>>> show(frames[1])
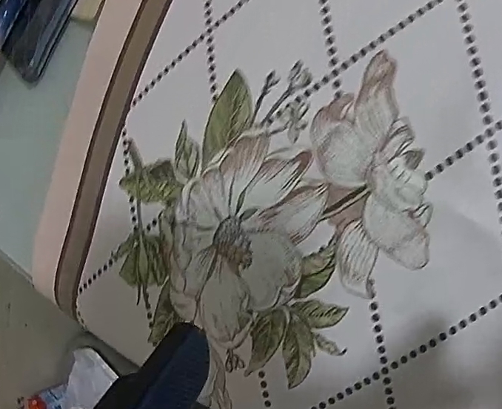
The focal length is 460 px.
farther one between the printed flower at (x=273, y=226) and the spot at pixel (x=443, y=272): the printed flower at (x=273, y=226)
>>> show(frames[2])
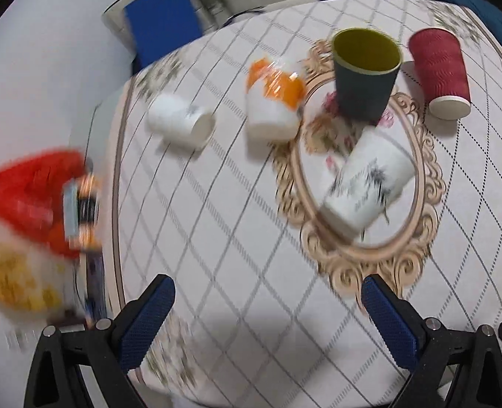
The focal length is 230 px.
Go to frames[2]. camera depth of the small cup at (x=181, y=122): 0.28 m
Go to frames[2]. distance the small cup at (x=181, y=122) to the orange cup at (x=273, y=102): 0.13 m
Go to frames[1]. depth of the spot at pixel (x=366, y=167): 0.18 m
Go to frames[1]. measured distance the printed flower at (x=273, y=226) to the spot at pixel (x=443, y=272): 0.07 m
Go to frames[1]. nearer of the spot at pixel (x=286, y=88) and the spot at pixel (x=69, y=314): the spot at pixel (x=286, y=88)
